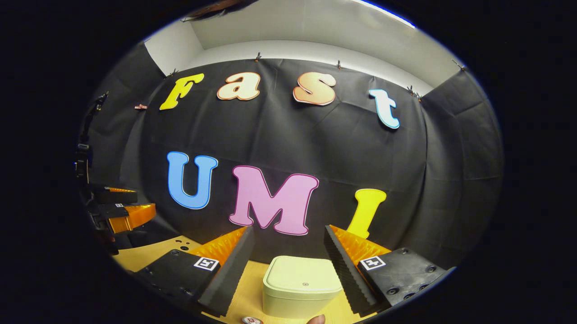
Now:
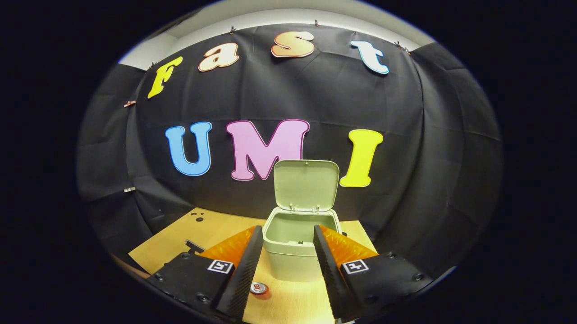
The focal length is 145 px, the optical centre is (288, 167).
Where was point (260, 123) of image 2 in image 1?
[269, 172]
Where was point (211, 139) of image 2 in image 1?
[214, 177]
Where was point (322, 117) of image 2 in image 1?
[331, 175]
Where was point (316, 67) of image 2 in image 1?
[333, 119]
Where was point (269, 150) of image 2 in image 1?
[274, 201]
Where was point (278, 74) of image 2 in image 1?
[295, 122]
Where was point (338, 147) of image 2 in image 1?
[343, 204]
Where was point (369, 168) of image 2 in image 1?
[369, 224]
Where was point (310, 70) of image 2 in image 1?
[328, 122]
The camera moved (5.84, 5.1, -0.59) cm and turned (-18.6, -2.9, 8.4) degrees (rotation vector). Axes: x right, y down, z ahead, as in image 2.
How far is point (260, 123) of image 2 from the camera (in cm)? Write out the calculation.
In image 1: (269, 172)
Lens distortion: too large to triangulate
Estimated depth ~ 55.4 cm
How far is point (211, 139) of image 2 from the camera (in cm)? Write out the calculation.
In image 1: (214, 177)
Lens distortion: too large to triangulate
Estimated depth ~ 59.0 cm
